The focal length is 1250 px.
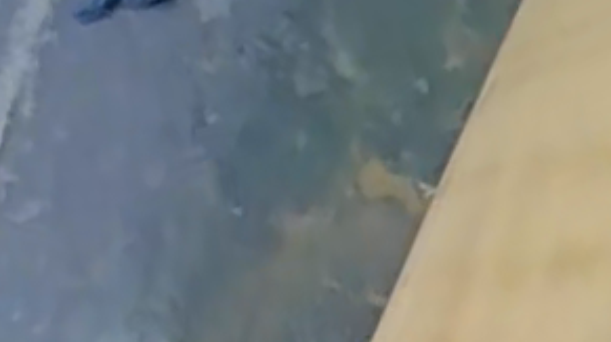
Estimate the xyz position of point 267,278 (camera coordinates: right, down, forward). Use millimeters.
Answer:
(-42, 119, 1393)

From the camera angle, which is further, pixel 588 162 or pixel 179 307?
pixel 179 307

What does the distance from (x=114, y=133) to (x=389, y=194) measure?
1.020 ft

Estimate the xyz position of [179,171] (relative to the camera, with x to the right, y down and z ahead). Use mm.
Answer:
(-139, 0, 1385)

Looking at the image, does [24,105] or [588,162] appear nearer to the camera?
[588,162]

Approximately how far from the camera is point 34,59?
1.408 meters

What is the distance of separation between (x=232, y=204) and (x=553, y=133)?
91.3 centimetres

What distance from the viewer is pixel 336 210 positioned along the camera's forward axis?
4.569 feet

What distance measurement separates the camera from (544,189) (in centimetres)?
48.8

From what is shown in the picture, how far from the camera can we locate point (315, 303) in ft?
4.418

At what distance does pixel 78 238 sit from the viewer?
4.317 ft

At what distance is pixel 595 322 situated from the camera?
0.414 m

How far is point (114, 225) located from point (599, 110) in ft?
2.979

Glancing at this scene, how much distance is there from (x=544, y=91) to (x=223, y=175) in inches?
34.59

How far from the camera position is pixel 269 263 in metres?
1.397

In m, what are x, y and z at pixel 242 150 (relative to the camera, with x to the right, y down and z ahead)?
(-0.070, -0.023, 1.397)

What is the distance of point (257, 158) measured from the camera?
1399 millimetres

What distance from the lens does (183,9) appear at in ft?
4.843

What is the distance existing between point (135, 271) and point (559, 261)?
906mm

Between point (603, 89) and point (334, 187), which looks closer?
point (603, 89)

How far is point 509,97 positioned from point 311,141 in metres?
0.845
